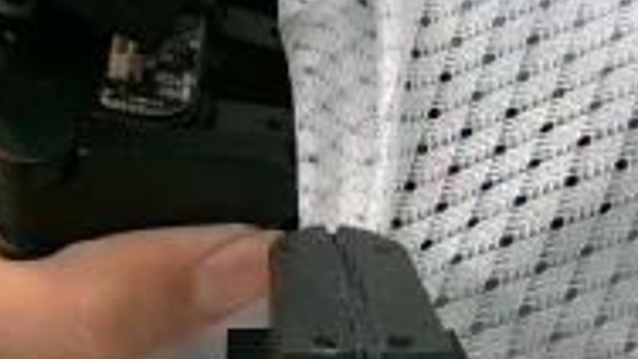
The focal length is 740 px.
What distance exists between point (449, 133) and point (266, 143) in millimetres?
39

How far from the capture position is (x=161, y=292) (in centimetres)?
12.0

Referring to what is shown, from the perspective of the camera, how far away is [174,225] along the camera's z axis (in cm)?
12.4

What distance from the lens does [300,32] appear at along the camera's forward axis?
151 mm

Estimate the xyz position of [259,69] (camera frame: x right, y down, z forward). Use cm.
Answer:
(-1.2, -2.2, 15.1)

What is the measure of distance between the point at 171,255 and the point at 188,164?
1.6cm

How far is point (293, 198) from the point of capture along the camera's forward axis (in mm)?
129

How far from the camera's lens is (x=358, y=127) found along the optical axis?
0.477 feet

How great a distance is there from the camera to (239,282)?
0.126 meters

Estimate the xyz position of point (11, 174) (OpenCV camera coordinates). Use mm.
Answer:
(-46, -1, 108)

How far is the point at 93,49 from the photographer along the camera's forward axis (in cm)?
12.0

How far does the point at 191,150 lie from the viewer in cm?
11.7

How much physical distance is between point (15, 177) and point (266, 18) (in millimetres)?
68

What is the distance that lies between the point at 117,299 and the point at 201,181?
0.024 m

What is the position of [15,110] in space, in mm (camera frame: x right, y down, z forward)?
(-47, -11, 111)

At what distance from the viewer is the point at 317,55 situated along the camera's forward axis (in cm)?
14.9
